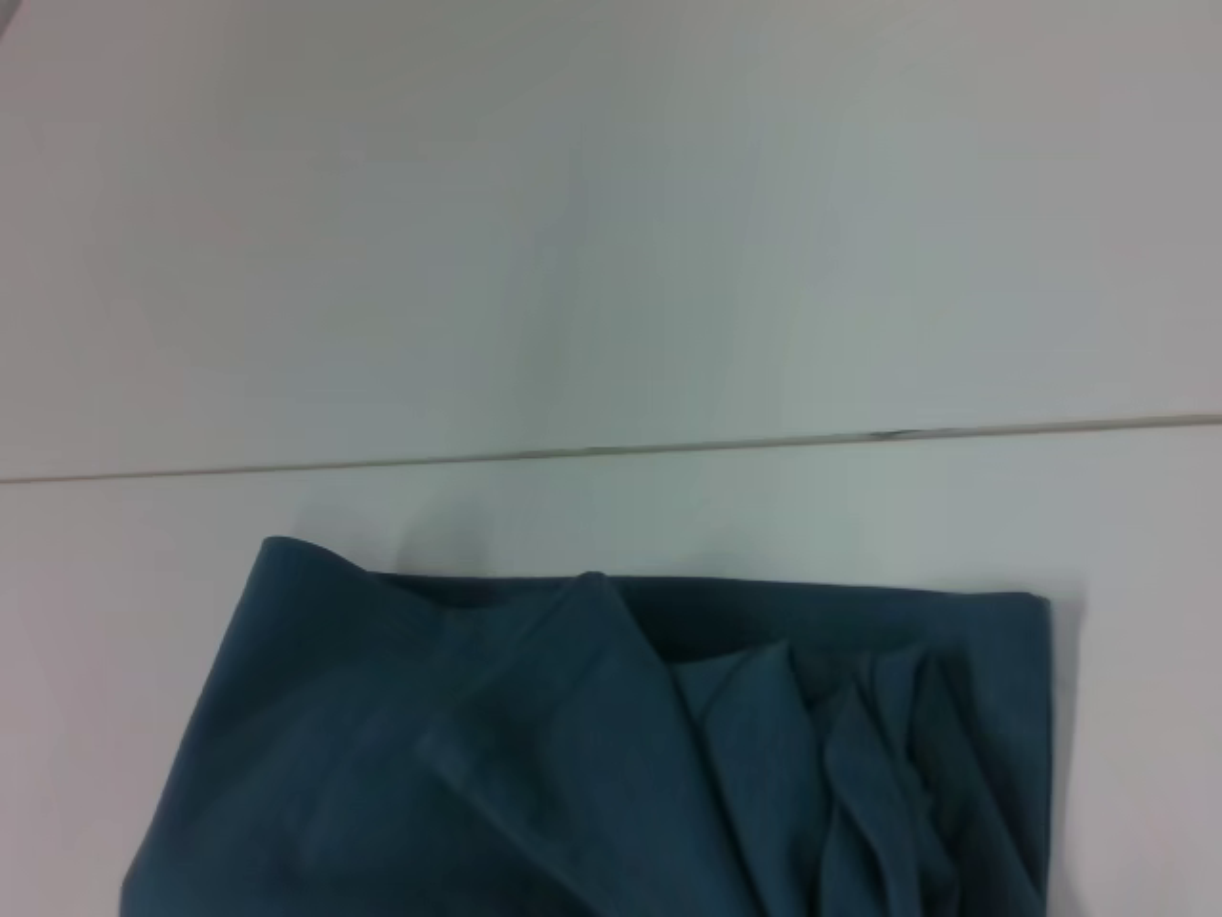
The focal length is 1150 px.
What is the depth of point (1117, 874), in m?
0.296
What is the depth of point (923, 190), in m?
0.433
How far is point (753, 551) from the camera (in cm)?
38.7
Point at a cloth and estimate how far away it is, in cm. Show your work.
Position in the image: (592, 744)
Endpoints: (188, 727), (1049, 727)
Size in pixels = 1049 − 188 = 861 px
Real size ≈ 25.0 cm
Depth = focal length × real size / size in pixels = 1150 × 25.0 / 861 = 33.4 cm
